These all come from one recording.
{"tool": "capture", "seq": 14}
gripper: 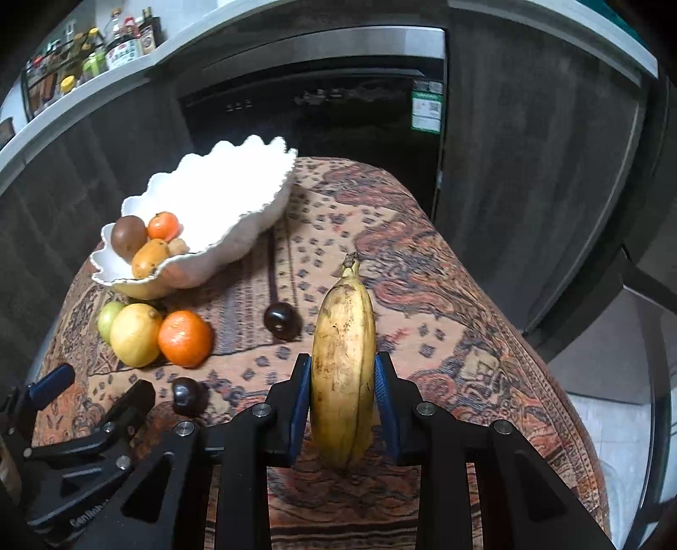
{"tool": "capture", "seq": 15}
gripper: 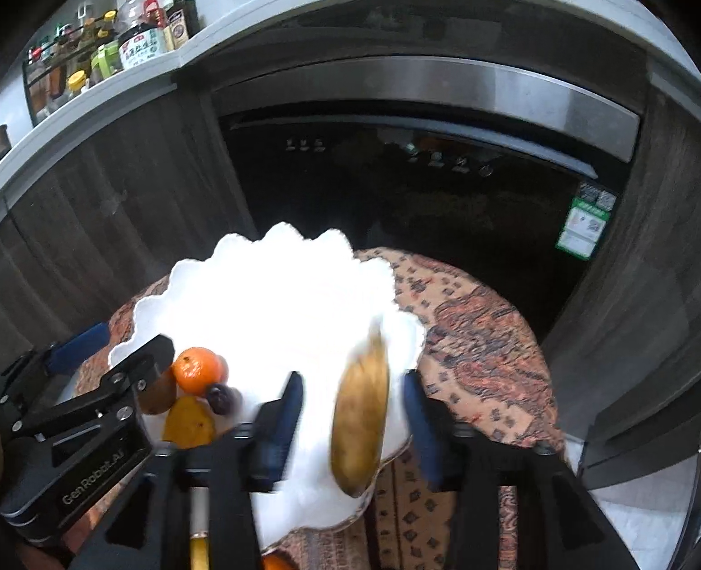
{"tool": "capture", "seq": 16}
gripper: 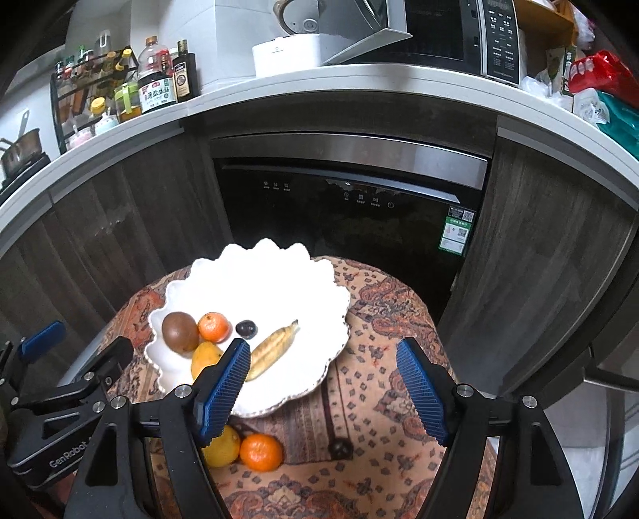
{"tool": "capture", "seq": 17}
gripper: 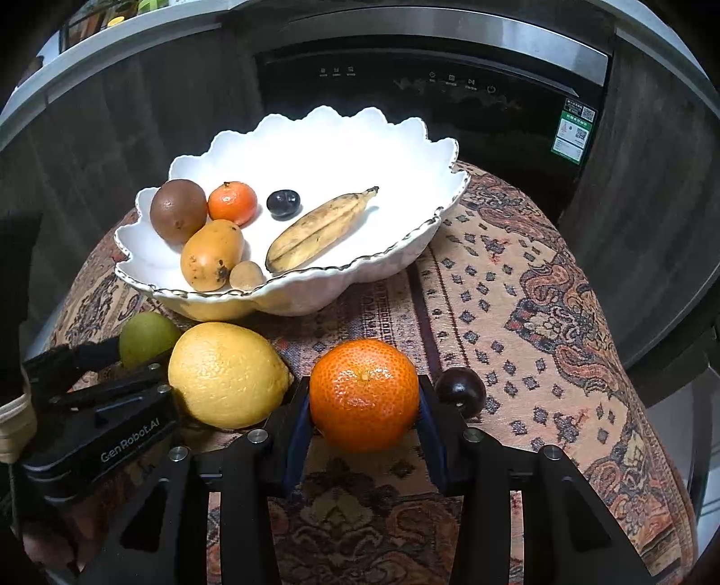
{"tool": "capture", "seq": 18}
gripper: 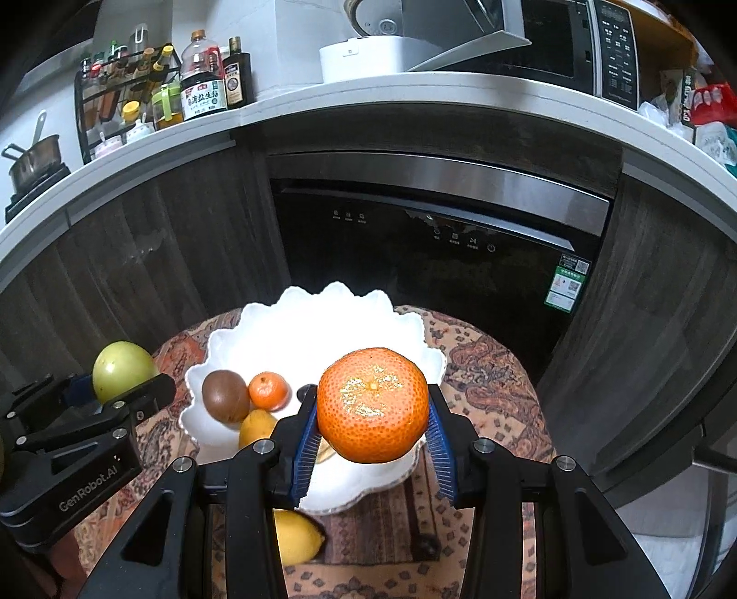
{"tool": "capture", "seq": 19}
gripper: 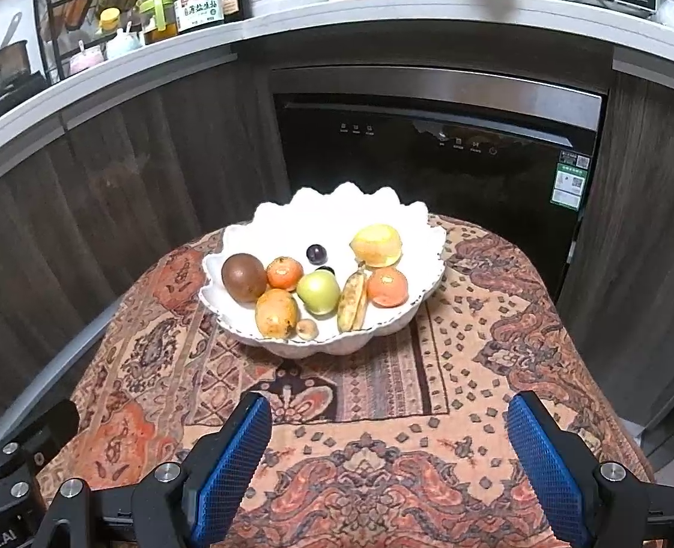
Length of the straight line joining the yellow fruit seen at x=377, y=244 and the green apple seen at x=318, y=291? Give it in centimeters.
approximately 9.6 centimetres
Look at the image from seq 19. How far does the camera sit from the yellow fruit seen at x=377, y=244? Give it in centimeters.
approximately 43.4 centimetres
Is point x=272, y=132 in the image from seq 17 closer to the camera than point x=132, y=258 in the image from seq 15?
yes
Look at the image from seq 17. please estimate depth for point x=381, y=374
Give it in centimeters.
approximately 9.7 centimetres
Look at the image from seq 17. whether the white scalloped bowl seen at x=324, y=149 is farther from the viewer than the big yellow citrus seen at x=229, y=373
yes
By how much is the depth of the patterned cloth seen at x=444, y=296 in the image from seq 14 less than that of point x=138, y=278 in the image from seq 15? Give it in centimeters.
21.6 centimetres
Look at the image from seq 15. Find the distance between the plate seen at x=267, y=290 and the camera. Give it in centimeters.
approximately 27.7 centimetres
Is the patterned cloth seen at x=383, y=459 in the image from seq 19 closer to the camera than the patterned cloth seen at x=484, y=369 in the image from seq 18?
yes
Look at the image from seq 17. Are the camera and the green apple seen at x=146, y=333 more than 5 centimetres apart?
yes
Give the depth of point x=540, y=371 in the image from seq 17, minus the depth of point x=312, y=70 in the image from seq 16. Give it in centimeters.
-12.8 centimetres
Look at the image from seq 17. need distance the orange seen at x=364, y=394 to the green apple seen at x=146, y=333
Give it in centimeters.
approximately 13.5 centimetres
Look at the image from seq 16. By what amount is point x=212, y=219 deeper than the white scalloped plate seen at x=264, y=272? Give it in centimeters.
approximately 25.4 centimetres
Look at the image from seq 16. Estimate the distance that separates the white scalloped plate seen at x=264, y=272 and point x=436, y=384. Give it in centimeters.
approximately 35.0 centimetres
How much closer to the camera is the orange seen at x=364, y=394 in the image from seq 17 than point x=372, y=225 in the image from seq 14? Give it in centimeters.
17.1 centimetres
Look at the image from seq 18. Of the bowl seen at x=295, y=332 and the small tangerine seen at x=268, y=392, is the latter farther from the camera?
no
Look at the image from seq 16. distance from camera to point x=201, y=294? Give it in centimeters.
approximately 36.7 centimetres
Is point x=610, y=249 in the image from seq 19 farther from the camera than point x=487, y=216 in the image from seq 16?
yes
